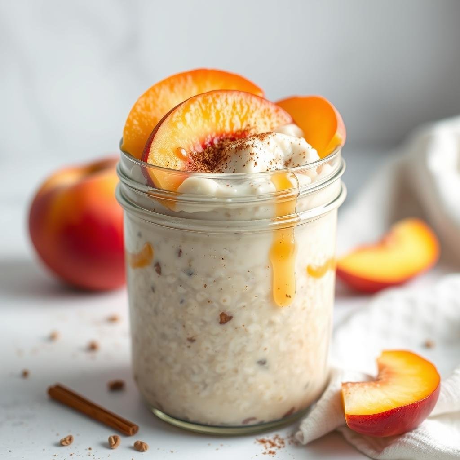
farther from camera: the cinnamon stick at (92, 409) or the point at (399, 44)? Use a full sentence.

In this photo, of the cinnamon stick at (92, 409) and the point at (399, 44), the more distant one is the point at (399, 44).

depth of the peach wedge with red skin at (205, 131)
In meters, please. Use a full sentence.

The peach wedge with red skin at (205, 131) appears at a camera distance of 0.405 meters.

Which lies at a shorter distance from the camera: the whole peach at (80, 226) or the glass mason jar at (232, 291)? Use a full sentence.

The nearer to the camera, of the whole peach at (80, 226) and the glass mason jar at (232, 291), is the glass mason jar.

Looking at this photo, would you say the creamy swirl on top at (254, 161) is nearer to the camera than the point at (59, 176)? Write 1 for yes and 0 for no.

1

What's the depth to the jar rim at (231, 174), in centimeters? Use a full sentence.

The camera sees the jar rim at (231, 174) at a depth of 38.2 centimeters.

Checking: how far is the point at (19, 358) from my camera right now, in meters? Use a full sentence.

In this image, the depth of the point at (19, 358) is roughly 0.490 meters.

